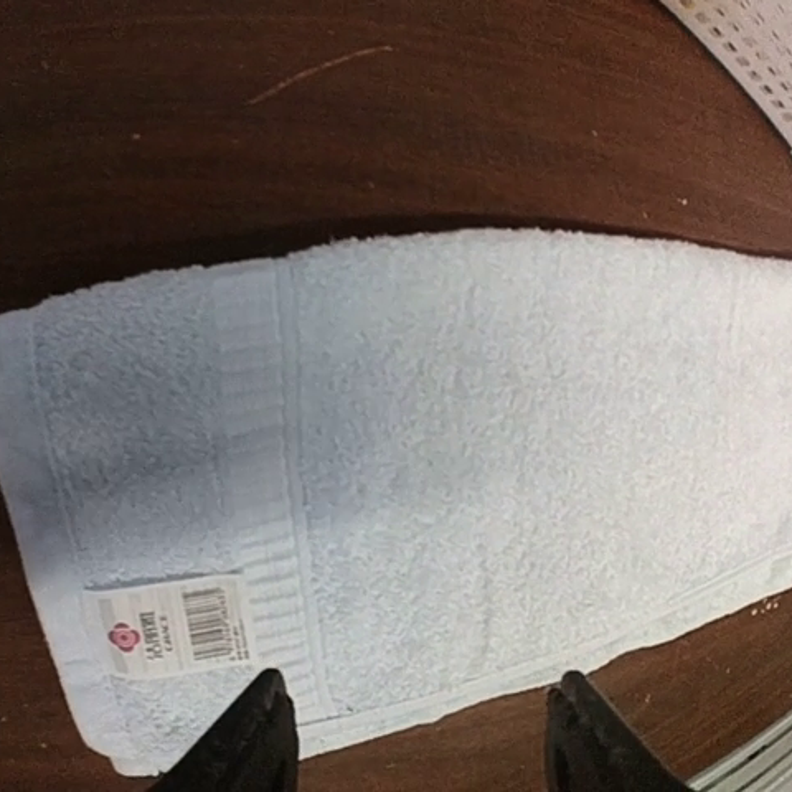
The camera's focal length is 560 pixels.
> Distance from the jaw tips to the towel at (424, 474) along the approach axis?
8.8 centimetres
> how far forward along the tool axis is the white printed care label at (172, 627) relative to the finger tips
4.5 centimetres
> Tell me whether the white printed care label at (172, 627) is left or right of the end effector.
left
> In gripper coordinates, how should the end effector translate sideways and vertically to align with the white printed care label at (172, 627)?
left by 7.4 centimetres and down by 3.3 centimetres
